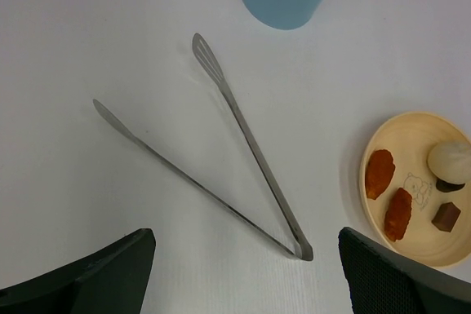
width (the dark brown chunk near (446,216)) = 2.4 centimeters
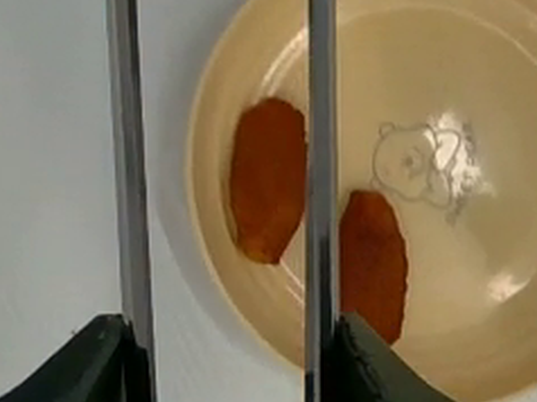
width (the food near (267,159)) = 3.1 centimeters
